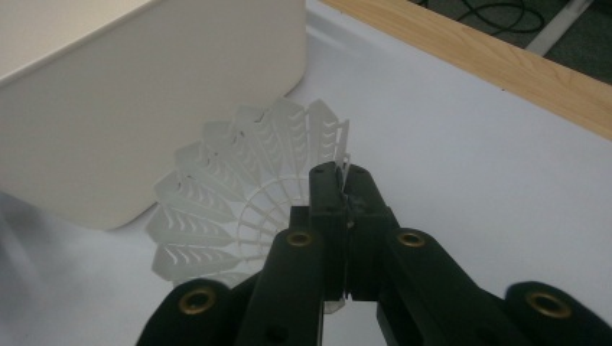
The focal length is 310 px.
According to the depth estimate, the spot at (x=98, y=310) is 21.9 cm from the camera.
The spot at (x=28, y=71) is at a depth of 13.0 cm.
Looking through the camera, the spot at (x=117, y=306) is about 21.9 cm away.
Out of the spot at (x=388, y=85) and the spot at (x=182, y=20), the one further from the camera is the spot at (x=388, y=85).
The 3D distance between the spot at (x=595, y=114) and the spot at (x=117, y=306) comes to 45.4 cm.
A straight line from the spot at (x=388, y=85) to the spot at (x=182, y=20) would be 20.8 cm long.
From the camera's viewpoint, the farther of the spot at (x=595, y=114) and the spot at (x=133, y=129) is the spot at (x=595, y=114).
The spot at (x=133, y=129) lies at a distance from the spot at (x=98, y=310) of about 13.4 cm.
